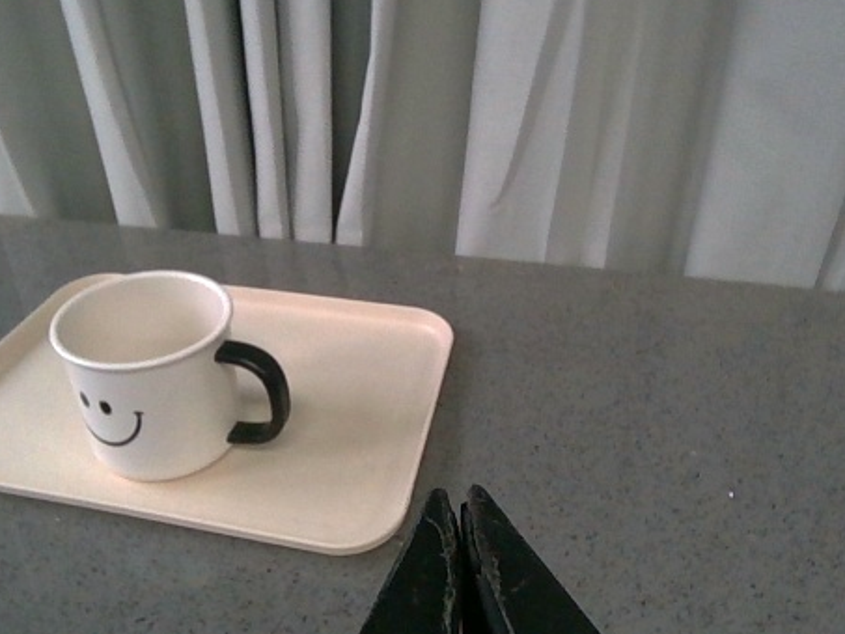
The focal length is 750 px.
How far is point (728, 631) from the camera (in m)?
0.34
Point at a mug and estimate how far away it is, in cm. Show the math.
Position in the image: (142, 342)
Opposite edges: (135, 274), (208, 464)
Size in the image = √((208 − 135)² + (464 − 274)²) = 204 px
Real size ≈ 11.5 cm
Distance from the camera = focal length × real size / size in the image = 750 × 11.5 / 204 = 42.3 cm
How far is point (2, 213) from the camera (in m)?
0.72
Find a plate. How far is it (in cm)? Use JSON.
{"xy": [329, 487], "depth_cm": 40.8}
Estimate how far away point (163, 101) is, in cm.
63.9
